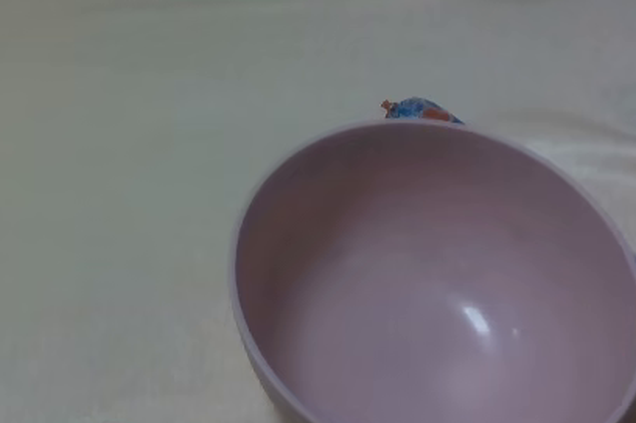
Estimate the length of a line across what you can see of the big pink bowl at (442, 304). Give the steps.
True size ≈ 14.8 cm
Opposite edges: (244, 349), (633, 258)
Apparent size = √((633 − 244)² + (349 − 258)²) = 400 px
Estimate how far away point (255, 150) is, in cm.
46.8
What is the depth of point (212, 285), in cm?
42.0
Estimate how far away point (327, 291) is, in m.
0.396
